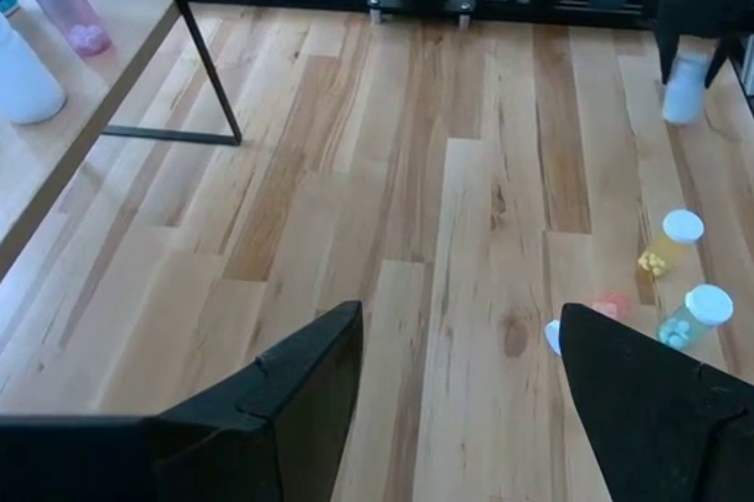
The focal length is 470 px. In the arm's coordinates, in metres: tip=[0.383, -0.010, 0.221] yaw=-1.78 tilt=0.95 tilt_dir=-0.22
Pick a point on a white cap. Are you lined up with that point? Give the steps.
White cap: at (708, 300)
Where the gripper would land if lowered straight down: (443, 481)
Error right in the picture ≈ 0.172 m
Error up in the picture ≈ 0.096 m
Picture right, in the arm's axes = (cos(yaw), sin(yaw)) = (cos(-1.78), sin(-1.78)) = (-0.208, -0.978)
Picture up, in the arm's axes = (-sin(yaw), cos(yaw)) = (0.978, -0.208)
Move = error right × picture right + error up × picture up = 0.172 × (-0.208, -0.978) + 0.096 × (0.978, -0.208) = (0.058, -0.188) m
New position = tip + move = (0.383, -0.010) + (0.058, -0.188) = (0.441, -0.198) m
Distance to move = √(0.058² + (-0.188)²) = 0.197 m
Lined up (within 0.02 m)? 0.197 ≥ 0.02, so no
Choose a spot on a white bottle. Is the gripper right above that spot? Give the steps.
White bottle: at (684, 89)
Where the gripper would land if lowered straight down: (443, 481)
Error right in the picture ≈ 0.237 m
Error up in the picture ≈ 0.332 m
Picture right, in the arm's axes = (cos(yaw), sin(yaw)) = (cos(-1.78), sin(-1.78)) = (-0.208, -0.978)
Picture up, in the arm's axes = (-sin(yaw), cos(yaw)) = (0.978, -0.208)
Move = error right × picture right + error up × picture up = 0.237 × (-0.208, -0.978) + 0.332 × (0.978, -0.208) = (0.275, -0.301) m
New position = tip + move = (0.383, -0.010) + (0.275, -0.301) = (0.658, -0.311) m
Distance to move = √(0.275² + (-0.301)²) = 0.408 m
Lined up (within 0.02 m)? 0.408 ≥ 0.02, so no
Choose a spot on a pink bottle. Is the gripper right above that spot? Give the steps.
Pink bottle: at (77, 8)
Where the gripper would land if lowered straight down: (443, 481)
Error right in the picture ≈ -0.222 m
Error up in the picture ≈ 0.231 m
Picture right, in the arm's axes = (cos(yaw), sin(yaw)) = (cos(-1.78), sin(-1.78)) = (-0.208, -0.978)
Picture up, in the arm's axes = (-sin(yaw), cos(yaw)) = (0.978, -0.208)
Move = error right × picture right + error up × picture up = -0.222 × (-0.208, -0.978) + 0.231 × (0.978, -0.208) = (0.272, 0.169) m
New position = tip + move = (0.383, -0.010) + (0.272, 0.169) = (0.655, 0.159) m
Distance to move = √(0.272² + 0.169²) = 0.320 m
Lined up (within 0.02 m)? 0.320 ≥ 0.02, so no
